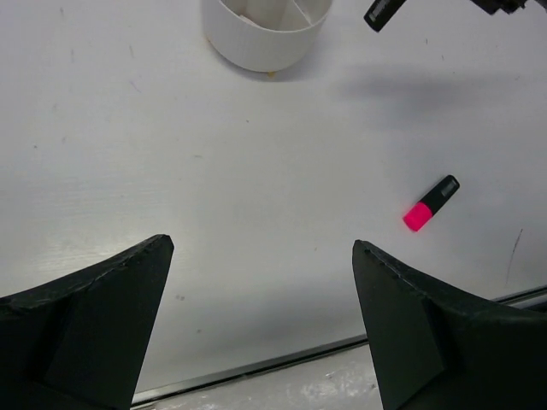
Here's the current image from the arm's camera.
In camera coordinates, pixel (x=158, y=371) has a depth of 34 cm.
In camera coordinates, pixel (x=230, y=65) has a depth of 43 cm.
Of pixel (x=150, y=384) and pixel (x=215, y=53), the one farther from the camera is pixel (x=215, y=53).
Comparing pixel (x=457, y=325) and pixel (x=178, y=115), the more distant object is pixel (x=178, y=115).
